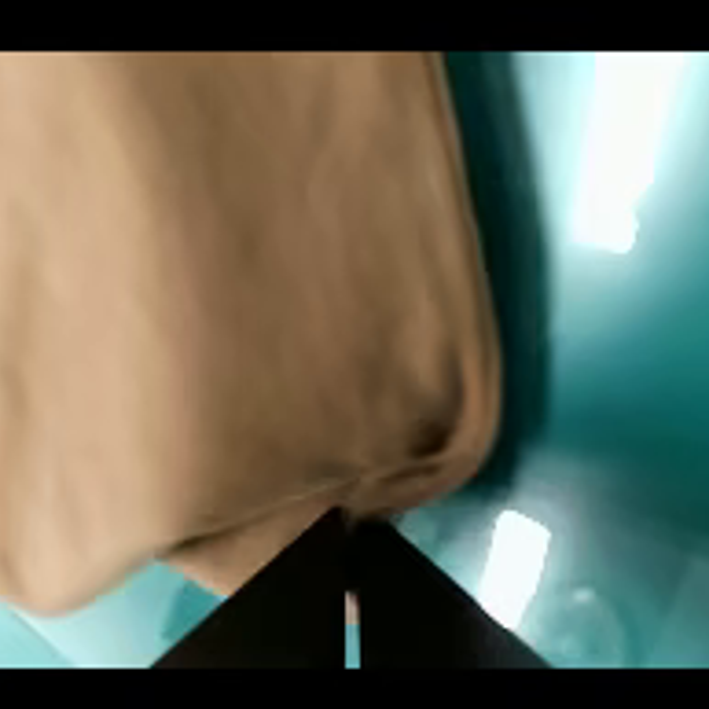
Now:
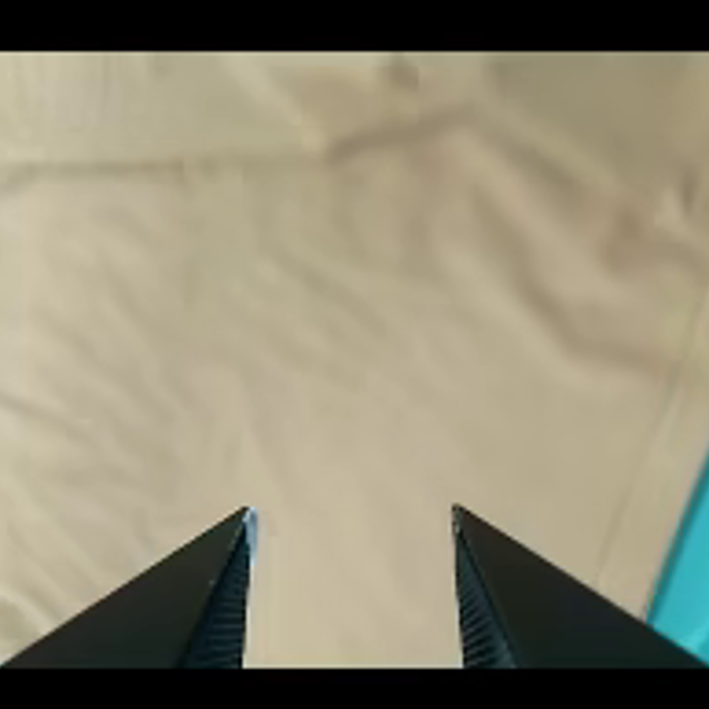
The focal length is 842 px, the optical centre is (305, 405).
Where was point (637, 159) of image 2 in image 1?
out of view
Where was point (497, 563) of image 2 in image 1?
on the gripper
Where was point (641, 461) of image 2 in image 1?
out of view
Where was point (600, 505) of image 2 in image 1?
out of view
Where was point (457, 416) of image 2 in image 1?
out of view
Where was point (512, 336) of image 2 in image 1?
out of view
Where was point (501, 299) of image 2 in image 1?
out of view
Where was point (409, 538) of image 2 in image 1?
out of view
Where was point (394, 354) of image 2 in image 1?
out of view
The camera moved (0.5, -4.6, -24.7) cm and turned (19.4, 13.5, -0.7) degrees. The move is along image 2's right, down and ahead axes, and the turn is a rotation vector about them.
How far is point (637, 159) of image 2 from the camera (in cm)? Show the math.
Same point in image 1: out of view, so can't triangulate
Depth by eye ≈ 28.9 cm
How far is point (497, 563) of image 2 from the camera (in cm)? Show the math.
Same point in image 1: it moves with the camera, so can't triangulate
Depth by eye ≈ 14.4 cm
